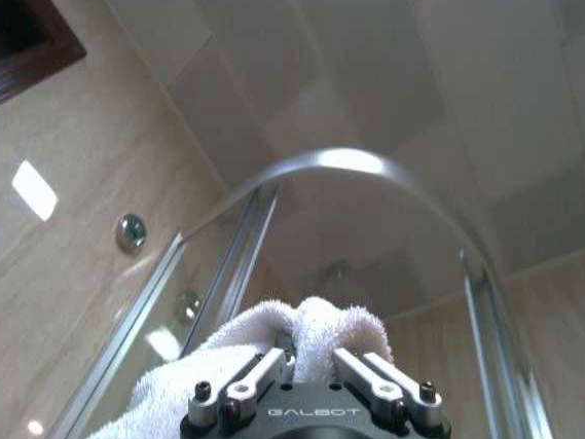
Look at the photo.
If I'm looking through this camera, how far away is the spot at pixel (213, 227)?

42.4 inches

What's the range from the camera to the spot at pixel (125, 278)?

38.7 inches

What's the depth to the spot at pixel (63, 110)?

38.4 inches

